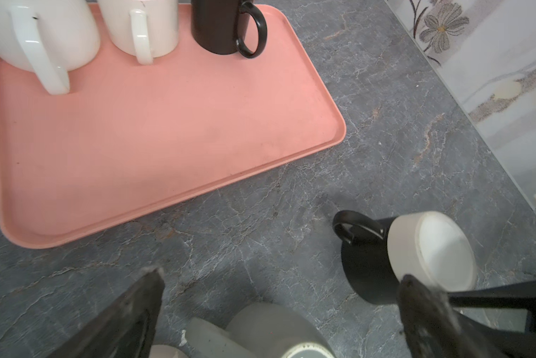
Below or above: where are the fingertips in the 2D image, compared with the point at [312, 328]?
above
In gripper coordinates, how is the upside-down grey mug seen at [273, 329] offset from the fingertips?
left 3 millimeters, down 90 millimeters, forward 33 millimeters
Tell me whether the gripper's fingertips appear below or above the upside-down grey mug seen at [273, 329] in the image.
above
